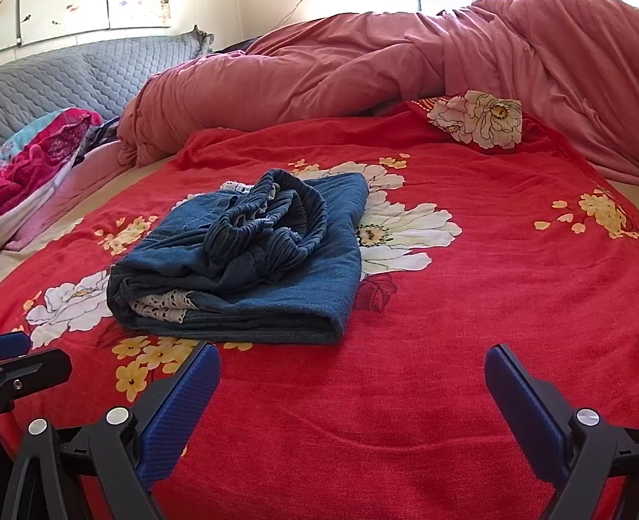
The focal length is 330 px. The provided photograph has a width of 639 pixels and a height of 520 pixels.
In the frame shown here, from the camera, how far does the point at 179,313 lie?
210 millimetres

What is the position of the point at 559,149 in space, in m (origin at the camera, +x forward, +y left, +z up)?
(0.388, -0.364, 0.171)

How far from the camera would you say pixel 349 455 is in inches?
4.85

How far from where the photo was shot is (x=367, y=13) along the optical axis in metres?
0.633

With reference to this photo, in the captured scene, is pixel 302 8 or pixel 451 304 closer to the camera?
pixel 451 304

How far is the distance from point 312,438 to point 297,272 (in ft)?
0.406

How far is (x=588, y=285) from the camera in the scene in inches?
6.69

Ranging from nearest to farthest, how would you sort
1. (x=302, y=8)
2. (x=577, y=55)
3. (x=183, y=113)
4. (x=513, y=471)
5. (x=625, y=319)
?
(x=513, y=471) → (x=625, y=319) → (x=577, y=55) → (x=183, y=113) → (x=302, y=8)

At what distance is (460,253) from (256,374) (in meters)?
0.176

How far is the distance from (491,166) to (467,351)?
12.28 inches

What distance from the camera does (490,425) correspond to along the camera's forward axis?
11.5cm

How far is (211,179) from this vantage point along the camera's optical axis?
0.543m

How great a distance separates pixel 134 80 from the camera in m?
1.250

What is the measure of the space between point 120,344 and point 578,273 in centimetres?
33.7

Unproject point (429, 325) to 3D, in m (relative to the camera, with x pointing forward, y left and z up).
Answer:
(0.180, -0.063, -0.038)

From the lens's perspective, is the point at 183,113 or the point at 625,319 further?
the point at 183,113

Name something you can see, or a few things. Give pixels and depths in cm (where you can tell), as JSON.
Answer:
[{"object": "grey quilted headboard", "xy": [34, 90]}, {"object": "floral pillow", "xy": [485, 120], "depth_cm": 41.0}]

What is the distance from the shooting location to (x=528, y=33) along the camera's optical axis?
1.335 feet
